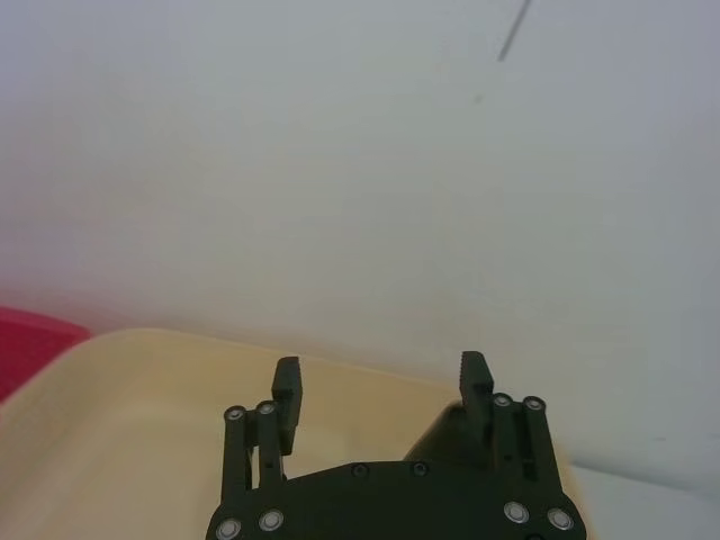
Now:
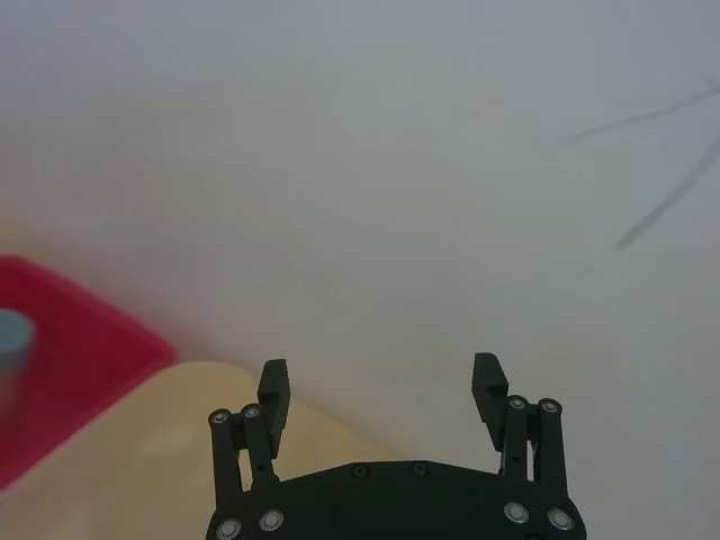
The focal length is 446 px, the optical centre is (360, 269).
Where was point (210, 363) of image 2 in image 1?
[132, 333]
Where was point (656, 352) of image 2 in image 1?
[576, 170]
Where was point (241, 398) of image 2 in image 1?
[180, 359]
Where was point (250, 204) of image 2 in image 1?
[116, 156]
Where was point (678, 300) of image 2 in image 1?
[580, 105]
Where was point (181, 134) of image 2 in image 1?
[14, 103]
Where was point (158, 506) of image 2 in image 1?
[119, 488]
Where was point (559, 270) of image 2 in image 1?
[449, 115]
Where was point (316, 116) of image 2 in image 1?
[141, 31]
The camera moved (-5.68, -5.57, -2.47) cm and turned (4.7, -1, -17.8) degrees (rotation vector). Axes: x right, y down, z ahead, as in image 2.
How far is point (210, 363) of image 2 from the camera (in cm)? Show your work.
In image 1: (132, 333)
Lens distortion: small
Corrected for the turn = (132, 333) rotated by (-4.7, 1, 17.8) degrees = (126, 297)
Disparity in x = 126 − 210 = -84 px
Pixels from centre = 126 − 360 = -234 px
Depth = (focal length × move right − pixels from centre × move ahead) ÷ disparity = (446 × (-5.68) − (-234) × (-2.47)) ÷ (-84) = (-2533.28 − 577.98) ÷ (-84) = -3111.26 ÷ (-84) = 37.0 cm
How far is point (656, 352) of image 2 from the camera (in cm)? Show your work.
In image 1: (576, 170)
Lens distortion: small
Corrected for the turn = (576, 170) rotated by (-4.7, 1, 17.8) degrees = (598, 278)
Disparity in y = 278 − 352 = -74 px
Pixels from centre = 278 − 269 = 9 px
Depth = (focal length × move down − pixels from centre × move ahead) ÷ disparity = (446 × (-5.57) − 9 × (-2.47)) ÷ (-74) = (-2484.22 − (-22.23)) ÷ (-74) = -2461.99 ÷ (-74) = 33.3 cm
